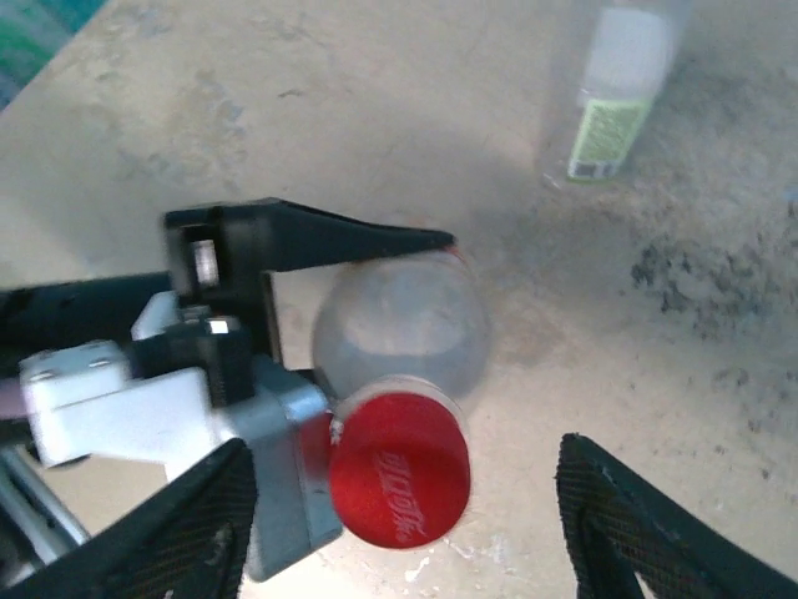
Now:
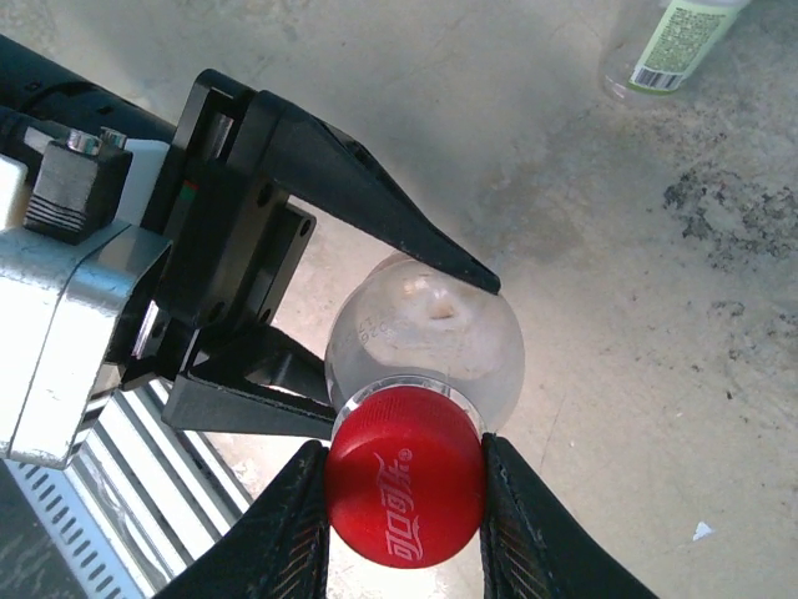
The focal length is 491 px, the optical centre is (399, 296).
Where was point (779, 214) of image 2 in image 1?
[749, 272]
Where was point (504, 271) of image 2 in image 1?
[490, 385]
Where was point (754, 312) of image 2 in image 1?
[759, 376]
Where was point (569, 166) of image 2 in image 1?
[530, 264]
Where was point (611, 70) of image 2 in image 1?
[547, 168]
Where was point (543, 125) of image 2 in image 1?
[494, 230]
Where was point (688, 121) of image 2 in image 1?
[633, 201]
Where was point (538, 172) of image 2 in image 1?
[501, 276]
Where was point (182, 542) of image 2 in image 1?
out of view
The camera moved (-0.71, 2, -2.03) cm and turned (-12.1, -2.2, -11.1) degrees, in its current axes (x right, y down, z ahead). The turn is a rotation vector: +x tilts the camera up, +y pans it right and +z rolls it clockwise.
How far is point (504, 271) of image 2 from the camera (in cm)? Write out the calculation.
Match in image 1: (490, 385)
Lens distortion: small
Without the rotation = (490, 385) rotated by (12.1, 2.2, 11.1) degrees = (499, 299)
Parallax in y = 299 - 271 = 28 px
Pixels from centre = 299 - 296 = 3 px
Depth = (focal length * move down - pixels from centre * move ahead) / parallax = (491 * 2 - 3 * (-2.03)) / 28 = (982 - (-6.09)) / 28 = 988.09 / 28 = 35.3 cm
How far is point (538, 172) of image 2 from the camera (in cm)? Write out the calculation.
Match in image 1: (501, 276)
Lens distortion: small
Without the rotation = (501, 276) rotated by (12.1, 2.2, 11.1) degrees = (536, 193)
Parallax in y = 193 - 172 = 21 px
Pixels from centre = 193 - 296 = -103 px
Depth = (focal length * move down - pixels from centre * move ahead) / parallax = (491 * 2 - (-103) * (-2.03)) / 21 = (982 - 209.09) / 21 = 772.91 / 21 = 36.8 cm
